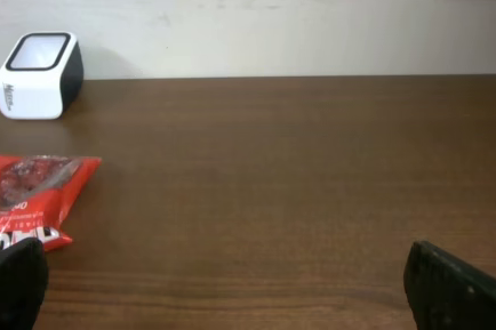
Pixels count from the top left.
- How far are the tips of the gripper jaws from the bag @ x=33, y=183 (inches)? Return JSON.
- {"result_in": 12.3}
